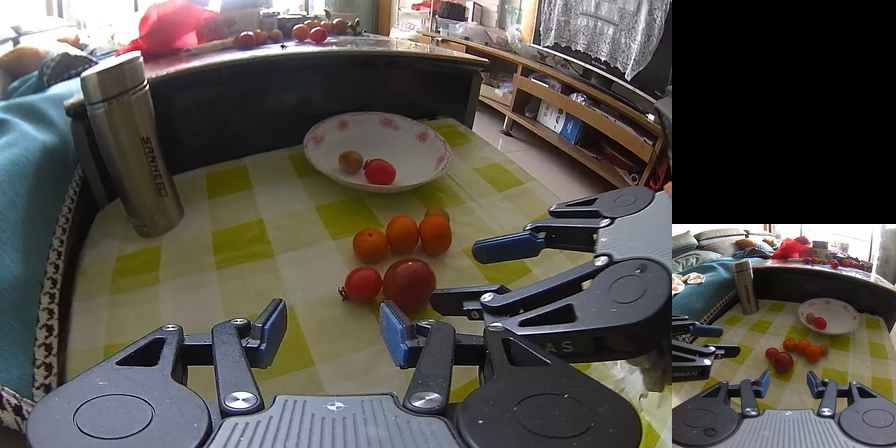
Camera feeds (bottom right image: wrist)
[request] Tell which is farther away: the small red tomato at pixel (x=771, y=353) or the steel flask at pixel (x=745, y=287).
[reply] The steel flask is farther.
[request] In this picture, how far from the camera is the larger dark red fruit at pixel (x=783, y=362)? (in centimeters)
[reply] About 23.9 centimeters from the camera.
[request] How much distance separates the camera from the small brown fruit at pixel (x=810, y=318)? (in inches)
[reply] 13.6 inches, roughly.
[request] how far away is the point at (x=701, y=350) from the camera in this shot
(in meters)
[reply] The point at (x=701, y=350) sits about 0.111 meters away.
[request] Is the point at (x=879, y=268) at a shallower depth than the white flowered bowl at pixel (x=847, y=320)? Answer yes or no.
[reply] No.
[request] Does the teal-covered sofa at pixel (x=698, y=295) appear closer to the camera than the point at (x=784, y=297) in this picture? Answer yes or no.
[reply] Yes.
